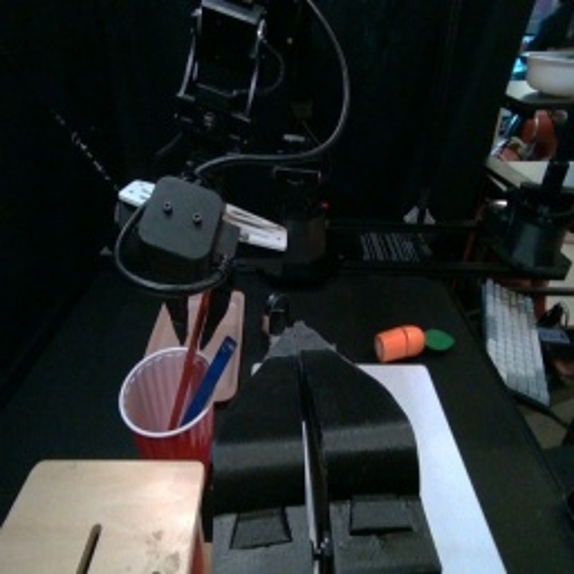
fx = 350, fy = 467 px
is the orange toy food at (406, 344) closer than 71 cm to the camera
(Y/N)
Y

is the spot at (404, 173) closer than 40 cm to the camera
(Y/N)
N

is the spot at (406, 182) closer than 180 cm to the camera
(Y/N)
Y

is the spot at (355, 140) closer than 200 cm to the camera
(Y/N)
Y

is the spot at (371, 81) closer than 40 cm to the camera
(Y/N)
N

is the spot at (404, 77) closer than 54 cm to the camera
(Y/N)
N

